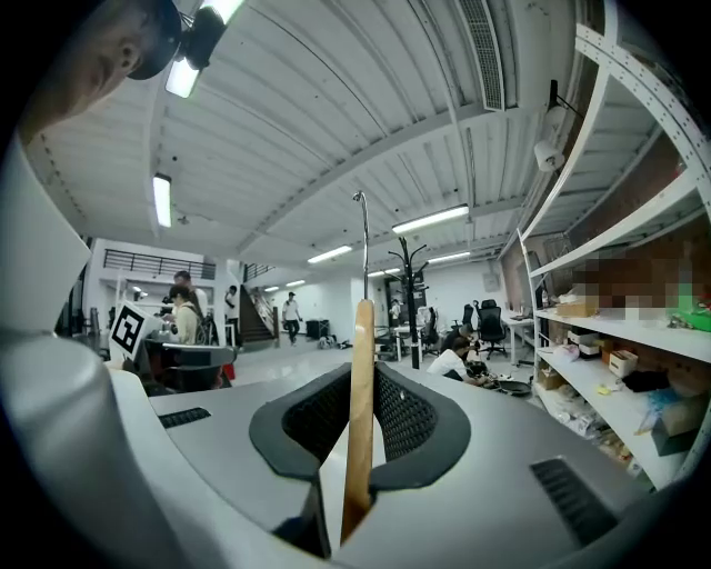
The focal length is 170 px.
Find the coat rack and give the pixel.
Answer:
(412, 300)

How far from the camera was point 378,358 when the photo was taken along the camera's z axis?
12.407 ft

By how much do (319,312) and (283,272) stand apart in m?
1.875

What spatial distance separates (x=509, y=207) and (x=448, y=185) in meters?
1.328

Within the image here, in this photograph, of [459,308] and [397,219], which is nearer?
[397,219]

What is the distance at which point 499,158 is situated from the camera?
1440mm

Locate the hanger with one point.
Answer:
(360,432)

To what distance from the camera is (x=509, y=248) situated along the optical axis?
3.558 metres

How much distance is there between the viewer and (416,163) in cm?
172.1

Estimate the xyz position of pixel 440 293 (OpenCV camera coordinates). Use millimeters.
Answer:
(2761, 375, 5602)

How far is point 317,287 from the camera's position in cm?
580.6

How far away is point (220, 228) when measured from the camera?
2679 millimetres

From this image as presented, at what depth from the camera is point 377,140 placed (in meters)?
1.408

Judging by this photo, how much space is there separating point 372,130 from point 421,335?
361.9 cm

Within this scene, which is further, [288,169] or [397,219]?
[397,219]

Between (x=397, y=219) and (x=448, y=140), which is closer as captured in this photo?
(x=448, y=140)

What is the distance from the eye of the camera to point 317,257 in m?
3.624

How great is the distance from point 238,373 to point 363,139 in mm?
4499

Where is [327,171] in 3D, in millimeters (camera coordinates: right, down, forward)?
(-427, -1363, 1805)
